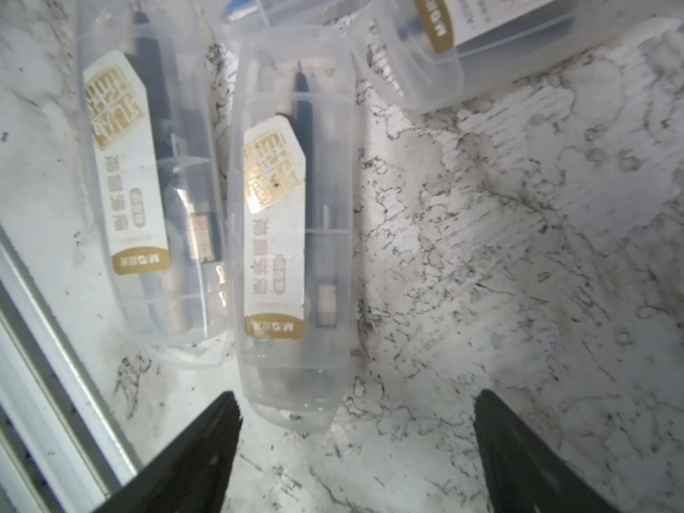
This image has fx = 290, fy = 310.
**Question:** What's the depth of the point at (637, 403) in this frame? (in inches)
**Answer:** Approximately 4.5 in

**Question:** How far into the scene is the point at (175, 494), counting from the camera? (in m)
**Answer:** Approximately 0.071 m

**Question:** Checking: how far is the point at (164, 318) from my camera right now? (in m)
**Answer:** Approximately 0.111 m

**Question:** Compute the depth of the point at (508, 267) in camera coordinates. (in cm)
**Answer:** Approximately 11.5 cm

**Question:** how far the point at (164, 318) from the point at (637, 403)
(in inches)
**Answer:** Approximately 7.5 in

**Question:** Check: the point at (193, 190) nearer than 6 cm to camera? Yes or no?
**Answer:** No

